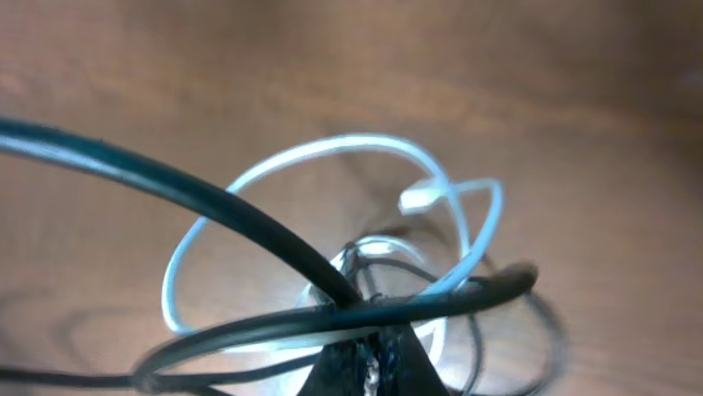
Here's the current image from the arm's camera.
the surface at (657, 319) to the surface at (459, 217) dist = 15 centimeters
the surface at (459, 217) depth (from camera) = 30 centimeters
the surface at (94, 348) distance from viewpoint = 37 centimeters
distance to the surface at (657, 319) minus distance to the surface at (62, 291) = -11 centimeters
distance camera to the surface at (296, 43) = 34 centimeters
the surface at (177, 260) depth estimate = 35 centimeters
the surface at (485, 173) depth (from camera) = 30 centimeters
